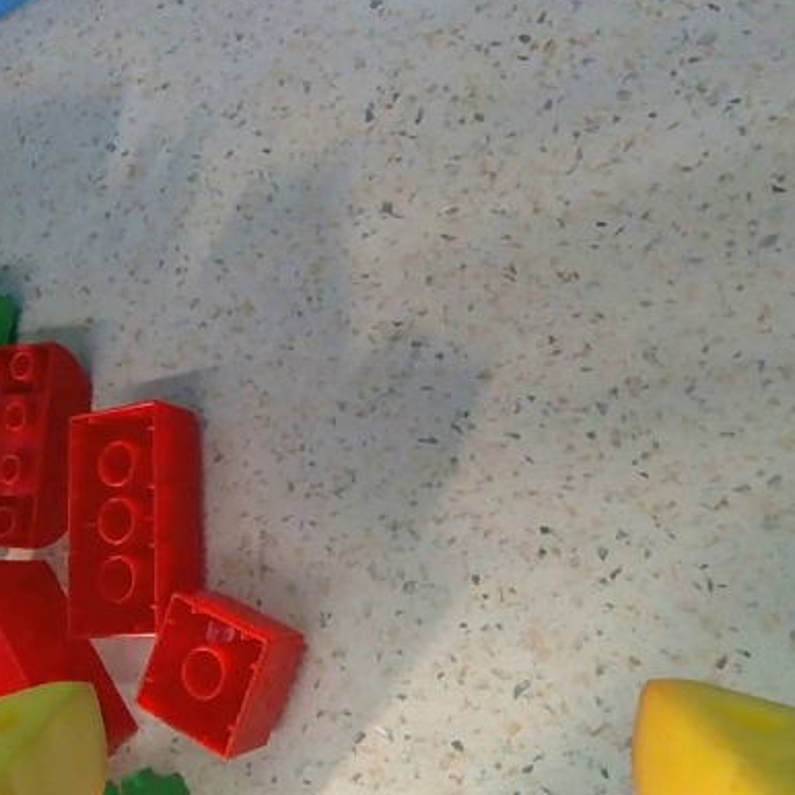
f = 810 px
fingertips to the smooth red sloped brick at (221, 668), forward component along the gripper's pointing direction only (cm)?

8.7 centimetres

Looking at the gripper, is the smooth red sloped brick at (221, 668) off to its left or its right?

left

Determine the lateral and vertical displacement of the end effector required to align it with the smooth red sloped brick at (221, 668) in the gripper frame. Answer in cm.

3.6 centimetres to the left; 7.3 centimetres down

